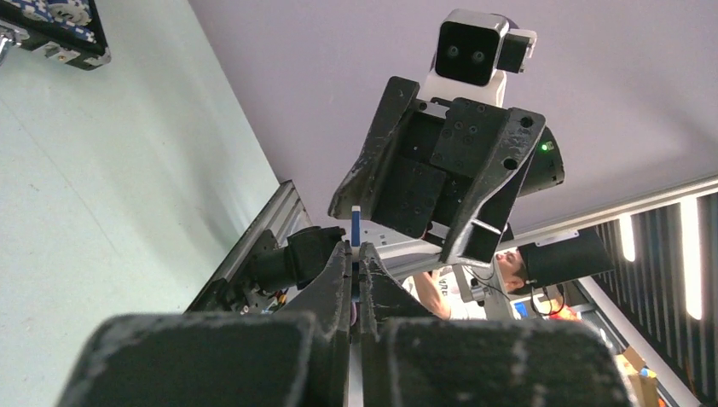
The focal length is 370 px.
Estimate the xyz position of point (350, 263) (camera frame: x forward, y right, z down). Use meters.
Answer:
(0.119, -0.003, 0.019)

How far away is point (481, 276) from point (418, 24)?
0.702 m

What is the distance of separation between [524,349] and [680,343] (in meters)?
3.752

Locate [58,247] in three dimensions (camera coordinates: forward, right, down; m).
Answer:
(0.306, -0.252, 0.037)

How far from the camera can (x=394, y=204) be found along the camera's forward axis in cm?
25.4

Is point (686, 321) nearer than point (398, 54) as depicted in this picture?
No

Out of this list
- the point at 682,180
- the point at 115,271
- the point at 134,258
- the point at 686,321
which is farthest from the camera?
the point at 686,321

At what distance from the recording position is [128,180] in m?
0.400

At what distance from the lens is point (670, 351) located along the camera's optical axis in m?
2.836

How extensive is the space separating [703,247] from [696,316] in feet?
1.806

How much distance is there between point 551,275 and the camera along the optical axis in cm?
102.7

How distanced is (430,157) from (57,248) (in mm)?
314

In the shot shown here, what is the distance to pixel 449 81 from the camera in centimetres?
26.6

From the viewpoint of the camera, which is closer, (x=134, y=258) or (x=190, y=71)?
(x=134, y=258)

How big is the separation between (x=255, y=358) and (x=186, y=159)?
536 millimetres

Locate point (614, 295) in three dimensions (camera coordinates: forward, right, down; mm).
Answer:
(3378, 2389, 862)

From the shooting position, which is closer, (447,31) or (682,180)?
(447,31)

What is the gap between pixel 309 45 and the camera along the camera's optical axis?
715 millimetres

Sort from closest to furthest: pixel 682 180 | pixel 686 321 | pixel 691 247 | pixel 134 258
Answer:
pixel 134 258 < pixel 682 180 < pixel 691 247 < pixel 686 321

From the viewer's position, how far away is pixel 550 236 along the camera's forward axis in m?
0.832

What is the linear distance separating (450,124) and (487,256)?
91mm

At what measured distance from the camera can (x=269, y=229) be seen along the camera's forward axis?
0.667 metres

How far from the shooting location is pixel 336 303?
0.279ft
